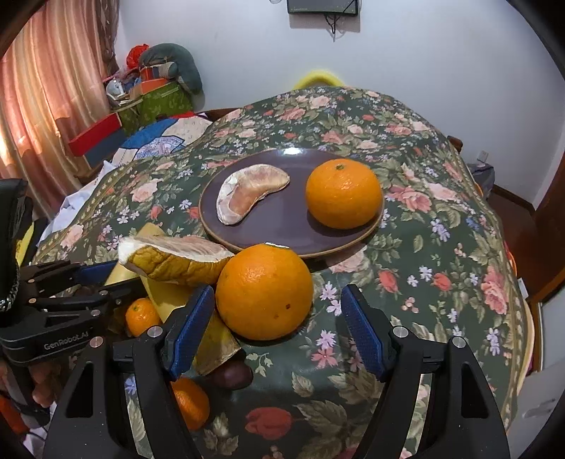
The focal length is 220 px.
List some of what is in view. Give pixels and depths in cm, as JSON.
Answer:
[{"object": "floral cloth", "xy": [441, 247], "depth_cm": 17.5}, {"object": "large orange", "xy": [264, 291], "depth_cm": 11.4}, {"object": "peeled pomelo segment", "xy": [247, 196], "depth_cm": 22.4}, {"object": "dark purple plate", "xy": [283, 233], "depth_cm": 19.7}, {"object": "dark fruit", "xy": [233, 376], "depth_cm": 11.0}]

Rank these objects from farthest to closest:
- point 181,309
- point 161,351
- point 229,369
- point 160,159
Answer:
point 160,159
point 229,369
point 181,309
point 161,351

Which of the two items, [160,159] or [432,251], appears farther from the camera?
[160,159]

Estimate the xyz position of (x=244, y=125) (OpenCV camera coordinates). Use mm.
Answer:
(-76, -266, 482)

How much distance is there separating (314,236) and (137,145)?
92.5cm

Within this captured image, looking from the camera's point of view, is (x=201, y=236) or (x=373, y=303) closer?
(x=373, y=303)

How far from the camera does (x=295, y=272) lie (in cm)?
12.2

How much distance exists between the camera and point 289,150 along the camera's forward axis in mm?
286

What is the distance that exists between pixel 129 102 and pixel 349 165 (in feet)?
5.382

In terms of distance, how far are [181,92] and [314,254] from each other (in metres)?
1.710

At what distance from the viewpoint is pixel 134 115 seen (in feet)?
3.754

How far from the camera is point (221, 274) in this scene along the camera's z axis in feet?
0.415

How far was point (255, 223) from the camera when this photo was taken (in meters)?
0.210

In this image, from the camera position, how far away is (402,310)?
0.137 m

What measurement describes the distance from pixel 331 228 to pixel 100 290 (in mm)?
197

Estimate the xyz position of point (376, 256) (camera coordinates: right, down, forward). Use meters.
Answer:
(0.085, 0.019, 0.171)

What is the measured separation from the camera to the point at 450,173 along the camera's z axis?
300mm

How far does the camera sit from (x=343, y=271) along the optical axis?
6.49 inches
